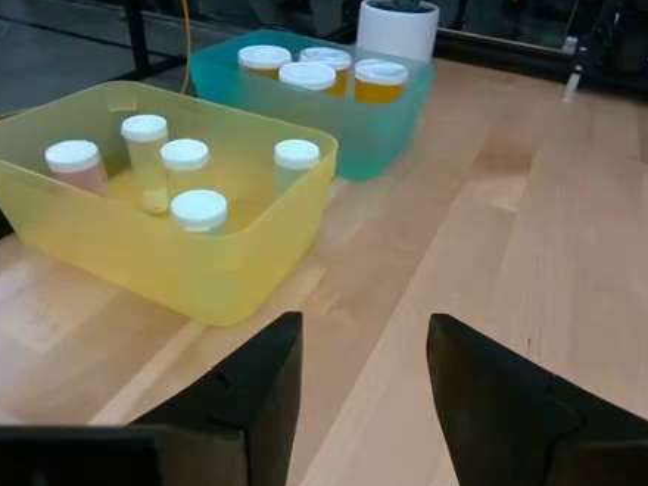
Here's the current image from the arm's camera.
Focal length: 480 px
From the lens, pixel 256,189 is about 13.1 inches away.
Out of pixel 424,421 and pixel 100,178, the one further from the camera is pixel 100,178.
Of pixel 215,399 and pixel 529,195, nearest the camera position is pixel 215,399.
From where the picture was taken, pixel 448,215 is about 13.9 inches away.
